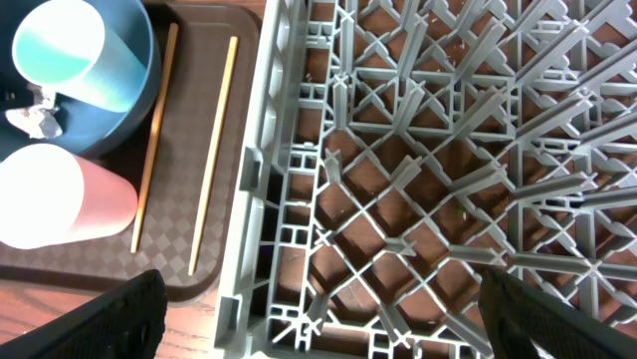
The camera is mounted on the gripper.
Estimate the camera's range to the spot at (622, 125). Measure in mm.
Estimated at 235mm.
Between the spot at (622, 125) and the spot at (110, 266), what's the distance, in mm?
441mm or so.
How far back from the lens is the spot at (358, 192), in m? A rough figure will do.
0.30m from the camera.
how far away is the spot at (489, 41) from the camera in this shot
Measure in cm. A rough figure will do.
24cm.
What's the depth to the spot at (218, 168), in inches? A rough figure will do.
I'd say 12in.
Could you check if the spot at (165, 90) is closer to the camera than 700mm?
Yes
